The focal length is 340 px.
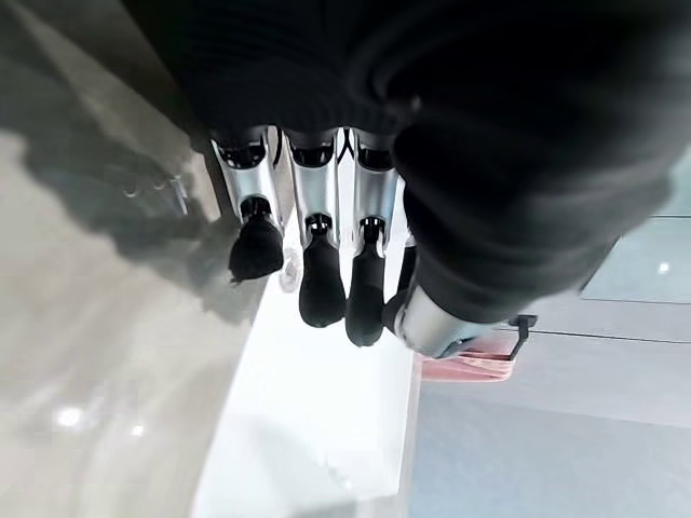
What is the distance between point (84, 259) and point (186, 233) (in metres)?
0.028

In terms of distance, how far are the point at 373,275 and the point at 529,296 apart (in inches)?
3.22

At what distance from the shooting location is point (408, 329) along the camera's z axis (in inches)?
4.35

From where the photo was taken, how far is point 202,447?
10.3 centimetres

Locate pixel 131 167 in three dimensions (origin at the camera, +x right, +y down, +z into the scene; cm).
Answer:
(-5.0, -2.5, 7.6)

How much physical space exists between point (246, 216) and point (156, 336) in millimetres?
54

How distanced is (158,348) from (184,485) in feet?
0.136

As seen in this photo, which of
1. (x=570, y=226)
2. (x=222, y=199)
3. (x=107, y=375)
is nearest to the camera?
(x=570, y=226)

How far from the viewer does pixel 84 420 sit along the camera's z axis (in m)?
0.070

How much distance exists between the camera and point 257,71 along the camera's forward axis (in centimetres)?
6.3

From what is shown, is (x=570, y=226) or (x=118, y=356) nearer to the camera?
(x=570, y=226)

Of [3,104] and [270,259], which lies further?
[270,259]

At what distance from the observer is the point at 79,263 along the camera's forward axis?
0.068 meters

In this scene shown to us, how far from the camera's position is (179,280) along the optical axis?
0.304ft

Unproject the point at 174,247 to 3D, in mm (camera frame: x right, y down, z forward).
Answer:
(-48, -8, 91)

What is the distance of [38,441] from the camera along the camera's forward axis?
0.203 feet

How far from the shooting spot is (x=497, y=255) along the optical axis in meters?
0.061

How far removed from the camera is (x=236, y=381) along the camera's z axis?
119 millimetres

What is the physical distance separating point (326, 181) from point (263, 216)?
28 mm

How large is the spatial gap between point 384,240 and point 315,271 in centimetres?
3.4

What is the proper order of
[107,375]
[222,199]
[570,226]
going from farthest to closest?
[222,199] → [107,375] → [570,226]

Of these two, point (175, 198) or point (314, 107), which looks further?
point (175, 198)

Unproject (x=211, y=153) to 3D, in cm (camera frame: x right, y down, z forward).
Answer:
(-4.4, -3.9, 10.5)
